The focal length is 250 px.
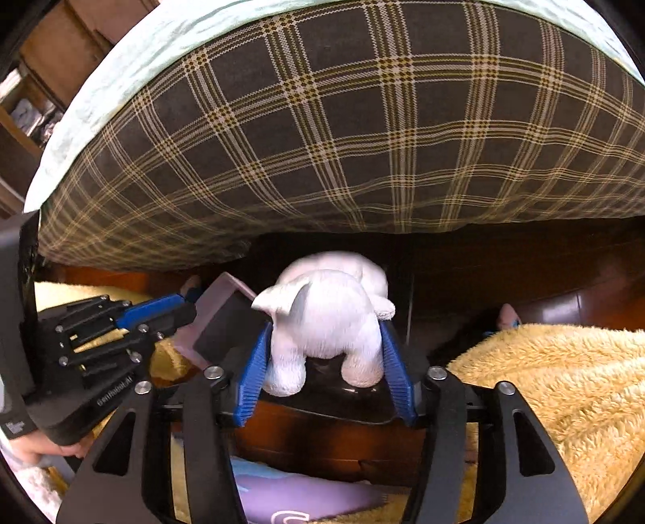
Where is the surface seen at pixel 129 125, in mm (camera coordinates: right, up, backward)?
(-107, 78, -90)

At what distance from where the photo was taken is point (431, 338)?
35.5cm

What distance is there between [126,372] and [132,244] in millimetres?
181

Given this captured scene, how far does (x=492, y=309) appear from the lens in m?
0.338

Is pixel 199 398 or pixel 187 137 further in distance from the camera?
pixel 187 137

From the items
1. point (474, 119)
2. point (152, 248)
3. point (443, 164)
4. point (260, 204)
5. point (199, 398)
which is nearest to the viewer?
point (199, 398)

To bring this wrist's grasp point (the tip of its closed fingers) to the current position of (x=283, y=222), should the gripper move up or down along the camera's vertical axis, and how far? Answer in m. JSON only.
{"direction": "up", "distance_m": 0.069}

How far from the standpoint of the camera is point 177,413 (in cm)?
6.0

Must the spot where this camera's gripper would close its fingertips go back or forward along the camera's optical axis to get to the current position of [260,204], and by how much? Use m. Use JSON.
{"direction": "forward", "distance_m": 0.023}

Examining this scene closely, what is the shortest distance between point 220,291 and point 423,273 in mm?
314

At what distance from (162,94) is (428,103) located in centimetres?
12.3

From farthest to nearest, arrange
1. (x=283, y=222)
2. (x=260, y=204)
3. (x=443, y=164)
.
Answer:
(x=283, y=222), (x=260, y=204), (x=443, y=164)

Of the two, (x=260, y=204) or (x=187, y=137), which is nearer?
(x=187, y=137)

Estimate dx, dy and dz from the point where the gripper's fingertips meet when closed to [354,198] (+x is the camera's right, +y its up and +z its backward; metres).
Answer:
(0.019, 0.078, -0.020)

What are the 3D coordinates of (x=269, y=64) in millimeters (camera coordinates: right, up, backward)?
(-21, 80, -74)

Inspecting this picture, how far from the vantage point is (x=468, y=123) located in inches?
3.48

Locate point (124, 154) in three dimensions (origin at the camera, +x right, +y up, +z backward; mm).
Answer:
(-123, 69, -107)

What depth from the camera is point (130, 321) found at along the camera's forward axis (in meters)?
0.130

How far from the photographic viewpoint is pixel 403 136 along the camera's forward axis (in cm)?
10.2

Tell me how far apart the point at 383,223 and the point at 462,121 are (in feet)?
0.355

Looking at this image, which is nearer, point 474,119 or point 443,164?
point 474,119

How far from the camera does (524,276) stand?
1.102ft

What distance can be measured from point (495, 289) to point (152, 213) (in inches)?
18.62

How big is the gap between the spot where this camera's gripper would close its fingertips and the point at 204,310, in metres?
0.125

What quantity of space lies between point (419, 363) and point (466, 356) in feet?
0.680

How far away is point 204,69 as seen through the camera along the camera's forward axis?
7.2cm

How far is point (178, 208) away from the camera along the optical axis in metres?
0.156
